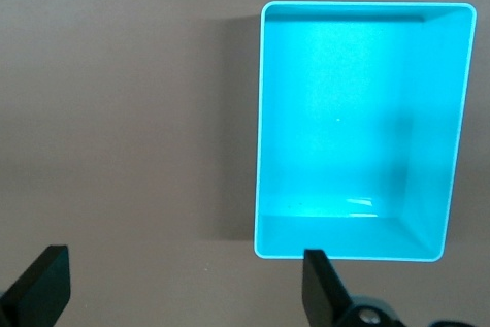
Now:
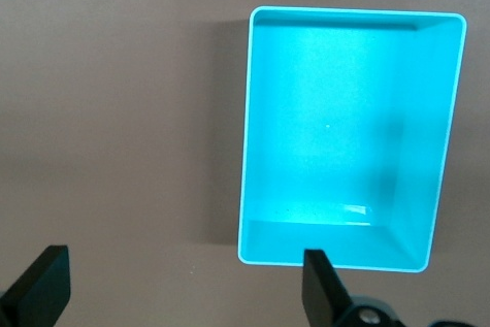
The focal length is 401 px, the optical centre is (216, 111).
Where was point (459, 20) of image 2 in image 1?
[468, 9]
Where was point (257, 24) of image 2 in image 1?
[268, 19]
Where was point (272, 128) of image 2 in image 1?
[284, 123]
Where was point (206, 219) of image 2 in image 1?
[220, 215]
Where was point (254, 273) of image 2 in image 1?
[268, 268]
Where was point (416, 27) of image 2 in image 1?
[424, 18]
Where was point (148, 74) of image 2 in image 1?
[158, 73]
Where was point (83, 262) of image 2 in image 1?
[97, 262]
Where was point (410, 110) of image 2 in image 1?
[420, 102]
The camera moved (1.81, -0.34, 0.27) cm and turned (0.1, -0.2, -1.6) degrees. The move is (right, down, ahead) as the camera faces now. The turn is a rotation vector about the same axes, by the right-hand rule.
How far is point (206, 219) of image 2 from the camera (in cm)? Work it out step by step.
Match in image 1: (220, 215)
Lens distortion: small
Corrected for the turn = (220, 215) rotated by (-0.1, 0.2, 1.6) degrees = (218, 216)
Parallax in x = 218 - 206 = 12 px
Pixels from centre = 218 - 216 = 2 px
Depth = (focal length × move right - pixels from centre × move ahead) / parallax = (401 × 1.81 - 2 × 0.27) / 12 = (725.81 - 0.54) / 12 = 725.27 / 12 = 60.4 cm
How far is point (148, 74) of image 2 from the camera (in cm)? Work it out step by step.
Match in image 1: (158, 73)
Lens distortion: small
Corrected for the turn = (158, 73) rotated by (-0.1, 0.2, 1.6) degrees = (161, 72)
Parallax in x = 161 - 148 = 13 px
Pixels from centre = 161 - 216 = -55 px
Depth = (focal length × move right - pixels from centre × move ahead) / parallax = (401 × 1.81 - (-55) × 0.27) / 13 = (725.81 - (-14.85)) / 13 = 740.66 / 13 = 57.0 cm
